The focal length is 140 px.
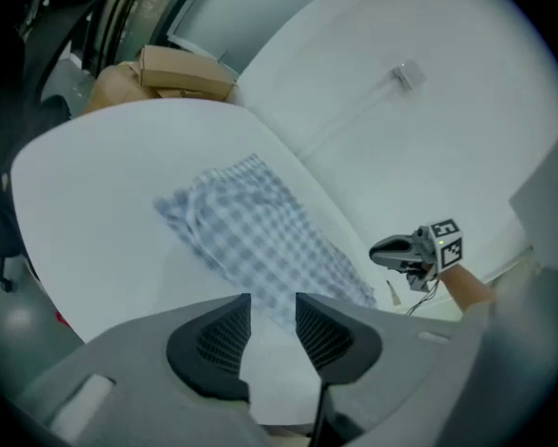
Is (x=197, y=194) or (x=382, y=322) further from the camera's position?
(x=197, y=194)

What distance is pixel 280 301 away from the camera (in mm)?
179

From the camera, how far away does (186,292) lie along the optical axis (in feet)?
0.372

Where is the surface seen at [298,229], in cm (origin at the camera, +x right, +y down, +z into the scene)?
(4.0, 1.2, 28.4)

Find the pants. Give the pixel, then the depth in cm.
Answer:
(250, 235), 19.6 cm

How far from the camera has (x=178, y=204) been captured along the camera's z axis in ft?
0.474

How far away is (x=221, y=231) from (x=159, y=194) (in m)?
0.085

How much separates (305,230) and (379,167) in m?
0.428

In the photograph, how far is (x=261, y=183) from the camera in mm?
272

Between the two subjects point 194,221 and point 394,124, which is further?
point 394,124

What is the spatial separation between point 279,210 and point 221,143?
0.577 feet

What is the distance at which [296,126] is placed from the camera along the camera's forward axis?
0.461 meters

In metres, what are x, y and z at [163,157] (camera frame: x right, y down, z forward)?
(-0.156, -0.090, 0.151)

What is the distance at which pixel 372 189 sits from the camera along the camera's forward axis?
51.9 centimetres

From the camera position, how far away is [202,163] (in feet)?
0.640

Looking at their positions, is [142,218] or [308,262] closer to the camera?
[142,218]

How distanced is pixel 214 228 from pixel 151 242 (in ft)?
0.233

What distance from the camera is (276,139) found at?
45.2 centimetres
